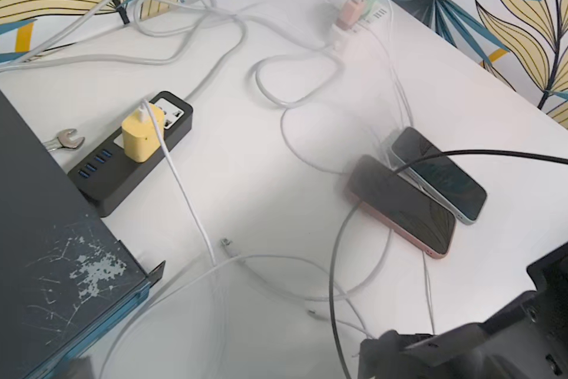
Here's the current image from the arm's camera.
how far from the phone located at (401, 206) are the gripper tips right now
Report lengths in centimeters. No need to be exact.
45
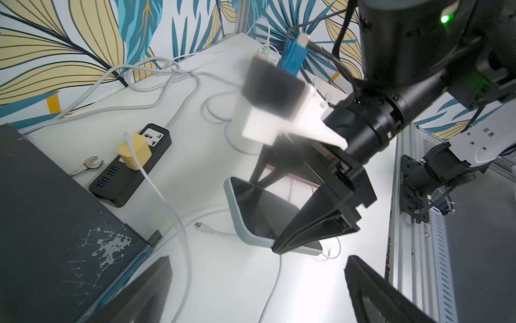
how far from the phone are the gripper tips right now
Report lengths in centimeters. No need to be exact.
9
